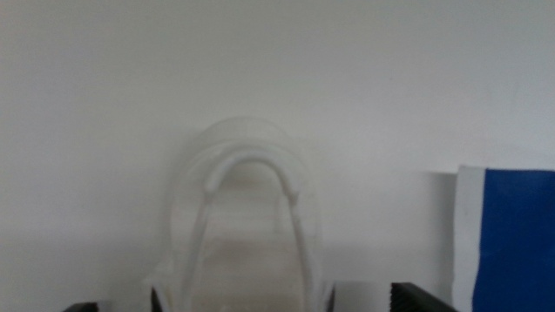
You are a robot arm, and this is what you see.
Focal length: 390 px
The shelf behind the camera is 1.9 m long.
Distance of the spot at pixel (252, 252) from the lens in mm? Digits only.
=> 128
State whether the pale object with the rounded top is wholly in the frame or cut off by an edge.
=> It is cut off by the bottom edge of the photo.
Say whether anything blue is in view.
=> Yes, at the right edge.
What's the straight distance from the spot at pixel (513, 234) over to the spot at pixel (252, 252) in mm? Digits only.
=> 88
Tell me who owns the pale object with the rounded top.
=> I can't tell who owns it from the photo.
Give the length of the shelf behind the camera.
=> The shelf behind the camera is 1.9 m long.
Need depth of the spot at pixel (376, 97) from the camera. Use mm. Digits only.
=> 135
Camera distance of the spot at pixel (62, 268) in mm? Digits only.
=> 129
